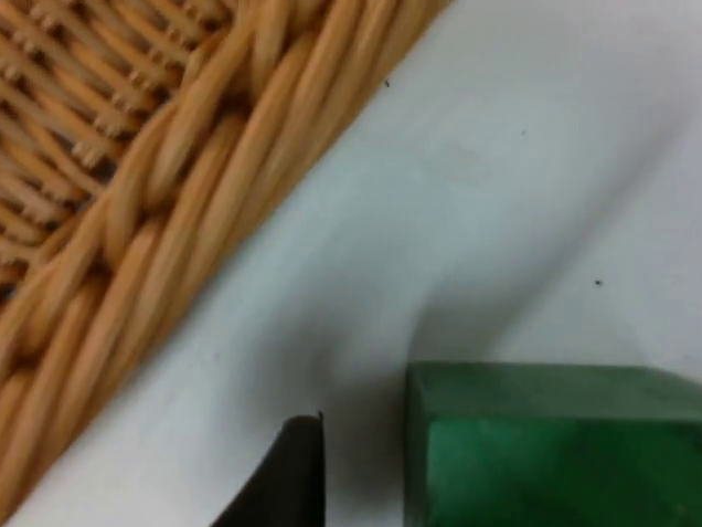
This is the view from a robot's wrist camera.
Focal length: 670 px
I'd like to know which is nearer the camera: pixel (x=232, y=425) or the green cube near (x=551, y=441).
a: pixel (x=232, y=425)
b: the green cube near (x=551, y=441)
b
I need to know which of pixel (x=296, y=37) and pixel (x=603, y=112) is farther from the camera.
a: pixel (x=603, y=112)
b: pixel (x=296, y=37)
a
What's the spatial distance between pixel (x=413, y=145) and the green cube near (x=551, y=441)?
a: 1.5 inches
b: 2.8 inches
b
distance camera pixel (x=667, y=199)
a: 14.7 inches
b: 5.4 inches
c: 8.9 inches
b
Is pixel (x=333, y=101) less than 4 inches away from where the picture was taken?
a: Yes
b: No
a
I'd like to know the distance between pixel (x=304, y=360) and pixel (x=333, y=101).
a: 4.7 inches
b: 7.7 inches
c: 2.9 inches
c
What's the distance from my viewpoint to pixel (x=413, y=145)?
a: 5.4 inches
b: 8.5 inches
a
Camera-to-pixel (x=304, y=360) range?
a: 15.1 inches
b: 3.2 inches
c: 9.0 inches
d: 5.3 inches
d
